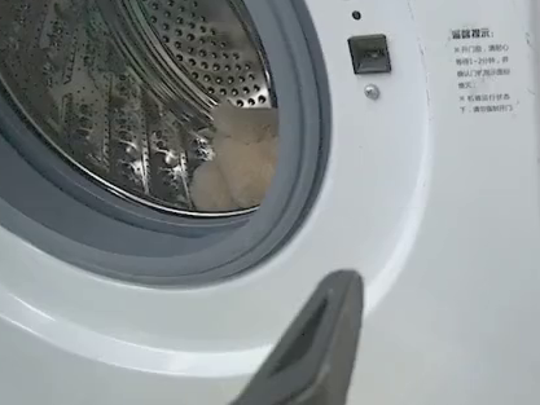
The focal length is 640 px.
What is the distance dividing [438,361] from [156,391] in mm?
267

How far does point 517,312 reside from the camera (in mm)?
392

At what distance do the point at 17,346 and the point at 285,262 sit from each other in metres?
0.288

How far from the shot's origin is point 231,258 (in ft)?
1.640

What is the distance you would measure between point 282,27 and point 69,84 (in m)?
0.324

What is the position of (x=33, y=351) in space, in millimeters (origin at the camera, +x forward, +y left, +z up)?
(635, 201, -133)

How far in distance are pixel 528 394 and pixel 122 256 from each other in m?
0.336

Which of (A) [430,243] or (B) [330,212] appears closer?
(A) [430,243]

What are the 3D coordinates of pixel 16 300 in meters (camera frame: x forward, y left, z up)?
(0.628, 0.210, -0.087)

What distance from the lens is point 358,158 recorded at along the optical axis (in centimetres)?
41.1

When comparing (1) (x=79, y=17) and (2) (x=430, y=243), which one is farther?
(1) (x=79, y=17)

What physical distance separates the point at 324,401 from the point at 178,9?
67.5cm

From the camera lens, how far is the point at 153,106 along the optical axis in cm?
73.5

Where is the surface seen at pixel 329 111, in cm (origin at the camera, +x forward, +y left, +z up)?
(40.9, -3.7, 5.7)

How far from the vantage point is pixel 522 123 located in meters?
0.329

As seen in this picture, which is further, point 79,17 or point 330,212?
point 79,17

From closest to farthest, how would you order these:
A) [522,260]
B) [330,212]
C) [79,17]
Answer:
[522,260] < [330,212] < [79,17]

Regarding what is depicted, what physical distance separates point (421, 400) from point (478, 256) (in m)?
0.149

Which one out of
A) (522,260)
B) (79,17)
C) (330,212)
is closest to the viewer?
(522,260)

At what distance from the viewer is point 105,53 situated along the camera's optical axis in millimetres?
681

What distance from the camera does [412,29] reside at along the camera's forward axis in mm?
351

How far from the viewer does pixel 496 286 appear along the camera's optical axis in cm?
38.8

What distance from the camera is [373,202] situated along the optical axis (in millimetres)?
422
